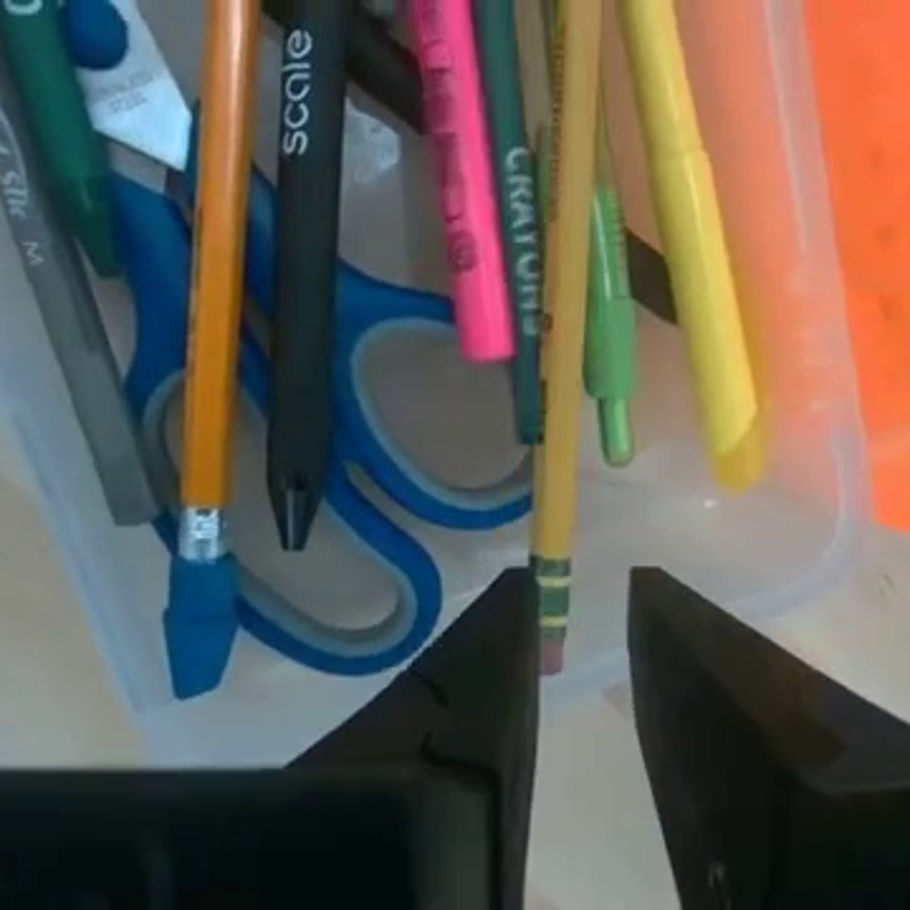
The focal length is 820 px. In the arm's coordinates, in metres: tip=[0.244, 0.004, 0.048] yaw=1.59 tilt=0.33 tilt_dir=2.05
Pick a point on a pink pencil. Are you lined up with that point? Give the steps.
Pink pencil: pixel (484, 241)
Where the gripper would land: (485, 503)
Gap right in the picture ≈ -0.004 m
Gap up in the picture ≈ 0.047 m
Picture right, in the arm's axes = (cos(yaw), sin(yaw)) = (cos(1.59), sin(1.59)) = (-0.019, 1.000)
Picture up, in the arm's axes = (-sin(yaw), cos(yaw)) = (-1.000, -0.019)
Move = gap right * picture right + gap up * picture up = -0.004 * (-0.019, 1.000) + 0.047 * (-1.000, -0.019) = (-0.047, -0.005) m
Goal = tip + move = (0.244, 0.004) + (-0.047, -0.005) = (0.197, -0.001) m
Length of the move = sqrt((-0.047)^2 + (-0.005)^2) = 0.047 m
Lined up (within 0.02 m)? 0.047 >= 0.02, so no
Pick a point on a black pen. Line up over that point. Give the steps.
Black pen: pixel (309, 211)
Where the gripper would land: (485, 503)
Gap right in the picture ≈ -0.031 m
Gap up in the picture ≈ 0.052 m
Picture right, in the arm's axes = (cos(yaw), sin(yaw)) = (cos(1.59), sin(1.59)) = (-0.019, 1.000)
Picture up, in the arm's axes = (-sin(yaw), cos(yaw)) = (-1.000, -0.019)
Move = gap right * picture right + gap up * picture up = -0.031 * (-0.019, 1.000) + 0.052 * (-1.000, -0.019) = (-0.051, -0.032) m
Goal = tip + move = (0.244, 0.004) + (-0.051, -0.032) = (0.193, -0.028) m
Length of the move = sqrt((-0.051)^2 + (-0.032)^2) = 0.060 m
Lined up before moving (within 0.02 m)? 0.060 >= 0.02, so no
